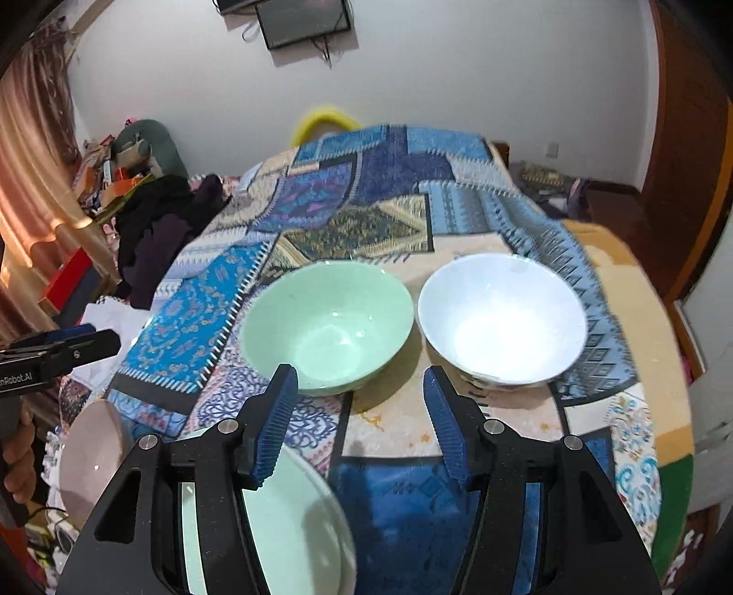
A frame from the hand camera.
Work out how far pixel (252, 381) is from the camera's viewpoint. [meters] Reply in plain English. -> In this image, the depth of pixel (252, 381) is roughly 0.233 meters.
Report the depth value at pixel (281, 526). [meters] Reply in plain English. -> The z-distance from the camera to pixel (281, 526) is 0.141 meters.
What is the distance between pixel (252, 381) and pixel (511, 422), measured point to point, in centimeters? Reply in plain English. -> The distance separating pixel (252, 381) and pixel (511, 422) is roughly 21.4 centimeters.
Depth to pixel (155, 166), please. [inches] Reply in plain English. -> Measured from the camera, pixel (155, 166) is 44.5 inches away.
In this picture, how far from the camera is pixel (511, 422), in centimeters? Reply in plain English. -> The distance from the camera to pixel (511, 422) is 16.8 centimeters.
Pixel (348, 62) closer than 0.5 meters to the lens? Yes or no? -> No.
